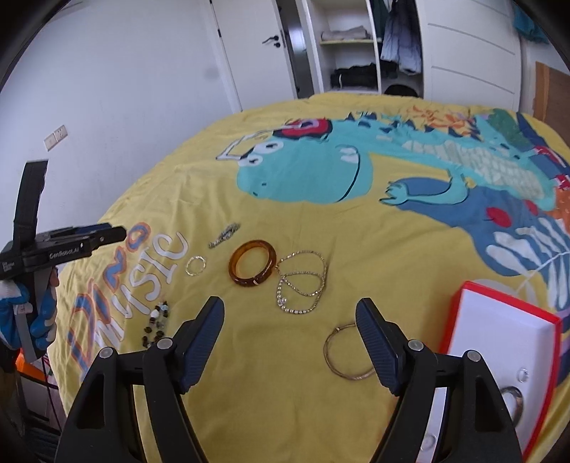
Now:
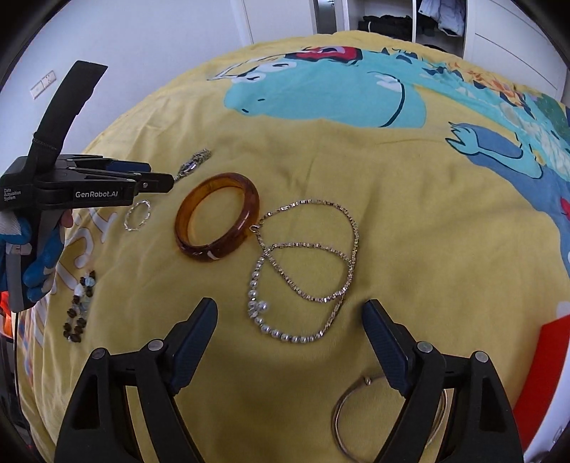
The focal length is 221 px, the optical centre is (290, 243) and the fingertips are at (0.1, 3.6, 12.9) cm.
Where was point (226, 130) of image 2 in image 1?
[246, 210]
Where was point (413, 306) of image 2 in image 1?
[354, 293]
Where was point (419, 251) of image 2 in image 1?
[356, 269]
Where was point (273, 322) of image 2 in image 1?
[290, 307]
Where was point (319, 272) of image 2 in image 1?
[309, 284]
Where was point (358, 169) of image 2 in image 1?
[325, 231]
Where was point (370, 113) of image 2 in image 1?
[334, 189]
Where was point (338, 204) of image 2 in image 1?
[315, 251]
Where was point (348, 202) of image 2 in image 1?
[321, 249]
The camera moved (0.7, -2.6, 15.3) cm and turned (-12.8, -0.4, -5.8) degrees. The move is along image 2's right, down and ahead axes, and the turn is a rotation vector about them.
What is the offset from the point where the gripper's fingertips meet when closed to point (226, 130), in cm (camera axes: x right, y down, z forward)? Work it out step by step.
Same point in image 1: (246, 210)
Lens distortion: too large to triangulate
Depth by eye ≈ 22.5 cm
Right of the camera ≈ -7.4 cm
Down from the camera ≈ -13.1 cm
Offset = (right, down, depth) - fingertips = (-7.4, -13.1, 22.5) - (0.1, 3.6, 12.9) = (-7.5, -16.7, 9.6) cm
Is that point where the fingertips would close? no
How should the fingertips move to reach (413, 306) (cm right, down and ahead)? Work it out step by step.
Same point in image 1: (354, 293)
Lens distortion: too large to triangulate
Depth by eye ≈ 11.0 cm
Right of the camera ≈ 7.1 cm
Down from the camera ≈ 3.7 cm
Offset = (right, down, depth) - fingertips = (7.1, 3.7, 11.0) - (0.1, 3.6, 12.9) = (7.0, 0.1, -1.9) cm
Is that point where the fingertips would close? no
